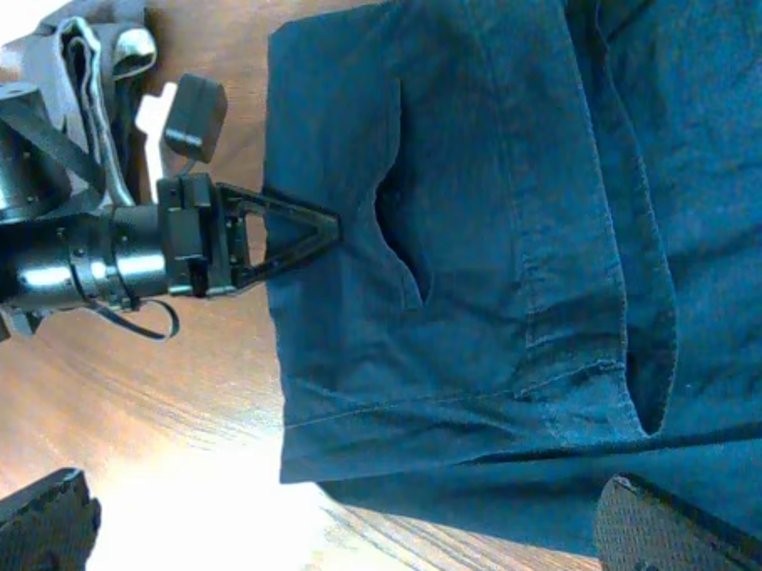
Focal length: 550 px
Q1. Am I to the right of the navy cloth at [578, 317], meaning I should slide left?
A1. no

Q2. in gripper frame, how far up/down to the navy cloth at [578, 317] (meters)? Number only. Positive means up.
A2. -0.045

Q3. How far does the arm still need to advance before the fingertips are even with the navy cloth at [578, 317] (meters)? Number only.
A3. 0.163

